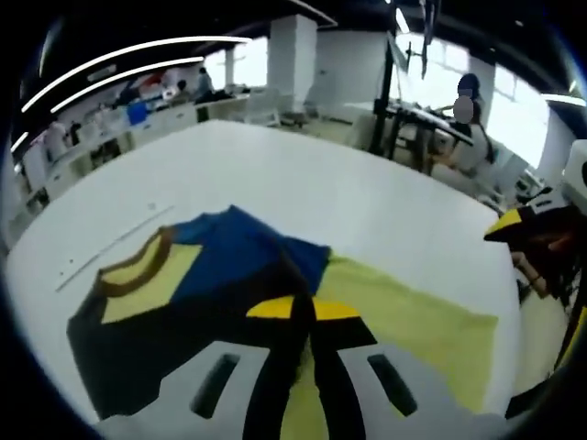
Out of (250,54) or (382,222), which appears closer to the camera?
(382,222)

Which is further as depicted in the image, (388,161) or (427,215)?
(388,161)

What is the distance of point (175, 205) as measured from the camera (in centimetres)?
26.8

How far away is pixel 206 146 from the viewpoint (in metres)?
0.495

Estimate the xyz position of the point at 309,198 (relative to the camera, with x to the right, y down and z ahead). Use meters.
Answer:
(0.014, -0.026, 0.300)

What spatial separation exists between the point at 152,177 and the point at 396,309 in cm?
50.4

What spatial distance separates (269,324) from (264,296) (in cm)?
8.0

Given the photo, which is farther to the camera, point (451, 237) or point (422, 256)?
point (451, 237)

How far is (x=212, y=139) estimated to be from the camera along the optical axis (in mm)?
545

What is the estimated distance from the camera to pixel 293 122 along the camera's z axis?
2.999 meters

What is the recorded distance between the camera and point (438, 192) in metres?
0.356

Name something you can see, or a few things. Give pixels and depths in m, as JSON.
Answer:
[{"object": "white bench", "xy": [303, 192], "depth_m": 0.312}, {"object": "yellow template", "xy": [413, 321], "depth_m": 0.145}]

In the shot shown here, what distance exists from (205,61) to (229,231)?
6.352 metres

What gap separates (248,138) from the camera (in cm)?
53.8

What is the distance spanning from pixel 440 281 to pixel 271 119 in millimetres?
2460

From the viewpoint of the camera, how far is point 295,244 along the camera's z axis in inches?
8.16

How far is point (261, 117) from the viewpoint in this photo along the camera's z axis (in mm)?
2116

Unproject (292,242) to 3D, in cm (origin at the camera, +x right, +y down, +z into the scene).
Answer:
(-0.9, 2.9, 20.9)
